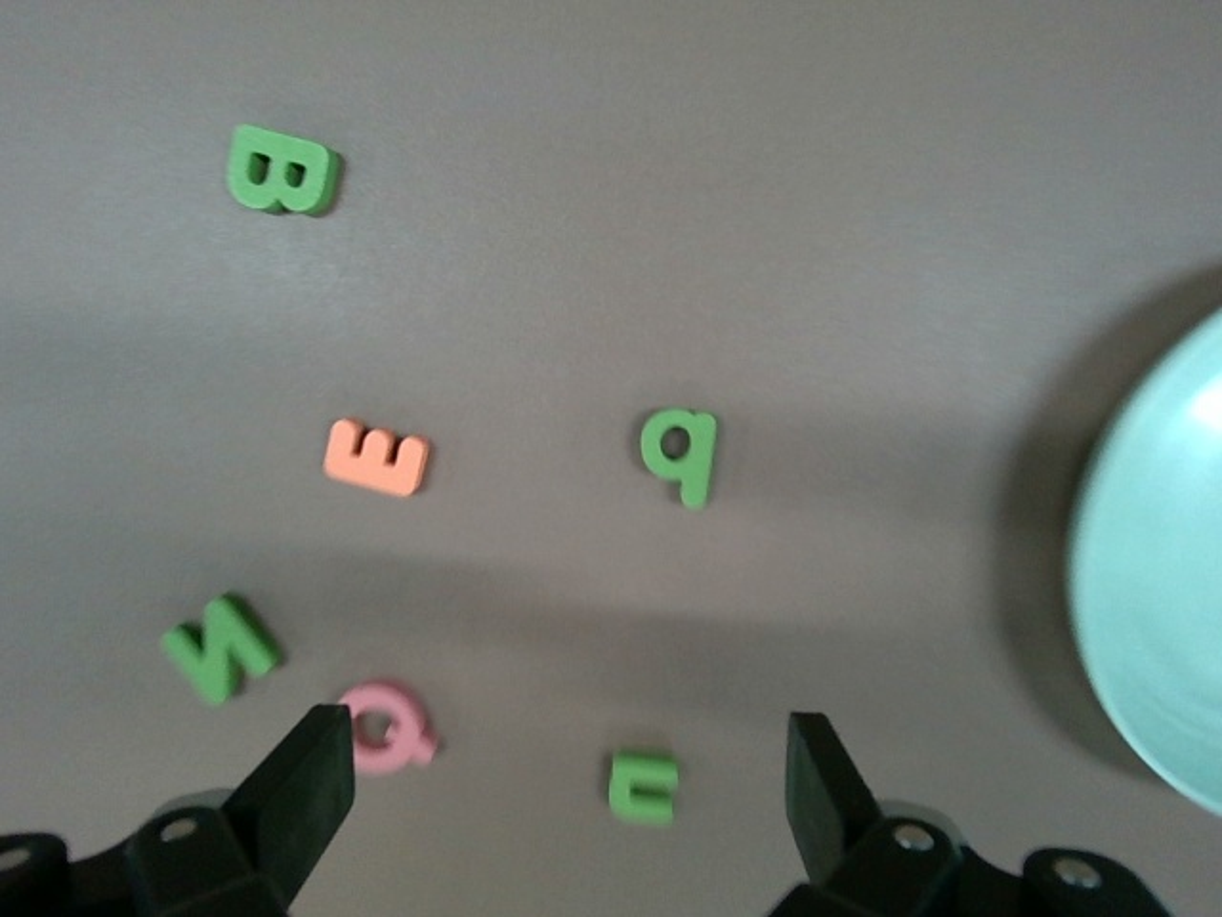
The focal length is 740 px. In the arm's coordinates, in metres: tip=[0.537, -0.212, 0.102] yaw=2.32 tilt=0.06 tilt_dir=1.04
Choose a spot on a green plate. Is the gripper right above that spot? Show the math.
Green plate: pixel (1148, 524)
Spot straight below the gripper: (583, 598)
Offset right in the image: about 0.198 m
Offset up in the image: about 0.026 m
Image right, in the arm's axes = (cos(yaw), sin(yaw)) = (cos(2.32), sin(2.32)) = (-0.681, 0.732)
Image up, in the arm's axes = (-sin(yaw), cos(yaw)) = (-0.732, -0.681)
Move = offset right * image right + offset up * image up = 0.198 * (-0.681, 0.732) + 0.026 * (-0.732, -0.681) = (-0.154, 0.127) m
Goal = tip + move = (0.537, -0.212) + (-0.154, 0.127) = (0.383, -0.085) m
Length of the move = sqrt((-0.154)^2 + 0.127^2) = 0.200 m
Lined up (within 0.02 m)? 0.200 >= 0.02, so no
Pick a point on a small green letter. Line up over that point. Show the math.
Small green letter: pixel (690, 469)
Spot straight below the gripper: (583, 598)
Offset right in the image: about 0.038 m
Offset up in the image: about 0.048 m
Image right, in the arm's axes = (cos(yaw), sin(yaw)) = (cos(2.32), sin(2.32)) = (-0.681, 0.732)
Image up, in the arm's axes = (-sin(yaw), cos(yaw)) = (-0.732, -0.681)
Move = offset right * image right + offset up * image up = 0.038 * (-0.681, 0.732) + 0.048 * (-0.732, -0.681) = (-0.061, -0.005) m
Goal = tip + move = (0.537, -0.212) + (-0.061, -0.005) = (0.476, -0.217) m
Length of the move = sqrt((-0.061)^2 + (-0.005)^2) = 0.061 m
Lined up before moving (within 0.02 m)? 0.061 >= 0.02, so no
